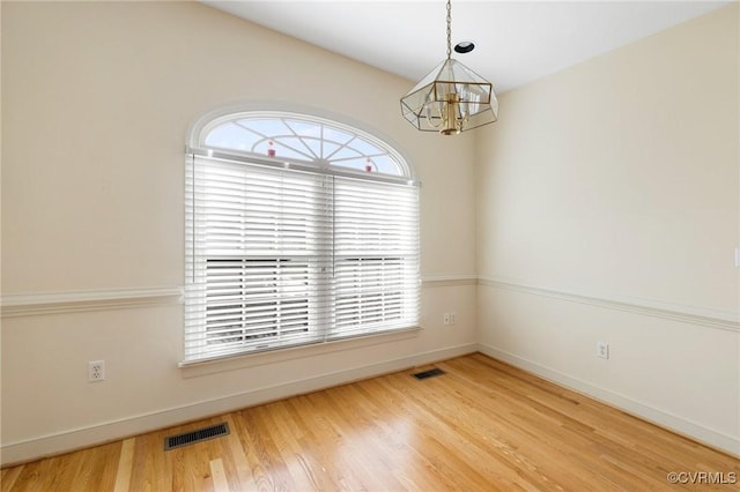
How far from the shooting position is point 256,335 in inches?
98.7

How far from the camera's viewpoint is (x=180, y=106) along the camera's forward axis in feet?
7.37

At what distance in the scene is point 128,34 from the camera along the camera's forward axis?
6.84ft

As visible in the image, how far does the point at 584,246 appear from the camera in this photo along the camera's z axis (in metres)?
2.81

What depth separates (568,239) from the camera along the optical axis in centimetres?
292

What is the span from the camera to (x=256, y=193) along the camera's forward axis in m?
2.49

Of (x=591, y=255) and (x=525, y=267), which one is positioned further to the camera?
(x=525, y=267)

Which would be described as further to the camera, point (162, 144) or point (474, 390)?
point (474, 390)

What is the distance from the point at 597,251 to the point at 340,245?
7.12ft

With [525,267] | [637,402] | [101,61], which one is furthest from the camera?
[525,267]

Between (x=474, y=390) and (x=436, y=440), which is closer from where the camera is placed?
(x=436, y=440)

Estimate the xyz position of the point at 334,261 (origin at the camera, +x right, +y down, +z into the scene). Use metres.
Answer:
(-0.31, 0.14, 2.84)

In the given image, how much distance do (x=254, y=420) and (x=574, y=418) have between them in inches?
91.6

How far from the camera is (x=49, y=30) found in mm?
1880

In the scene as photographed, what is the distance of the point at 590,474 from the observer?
5.96ft

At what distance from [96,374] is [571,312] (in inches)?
142

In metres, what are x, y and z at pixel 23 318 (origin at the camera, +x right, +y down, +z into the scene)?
(-1.96, 0.41, 1.83)

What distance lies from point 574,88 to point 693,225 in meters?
1.48

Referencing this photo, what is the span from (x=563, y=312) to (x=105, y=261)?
3.58 metres

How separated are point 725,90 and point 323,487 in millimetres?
3404

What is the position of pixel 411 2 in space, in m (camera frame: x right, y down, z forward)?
(0.28, -1.65, 2.20)

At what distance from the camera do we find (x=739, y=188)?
201 cm

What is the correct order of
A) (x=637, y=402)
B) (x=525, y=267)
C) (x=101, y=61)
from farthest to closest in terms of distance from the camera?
1. (x=525, y=267)
2. (x=637, y=402)
3. (x=101, y=61)
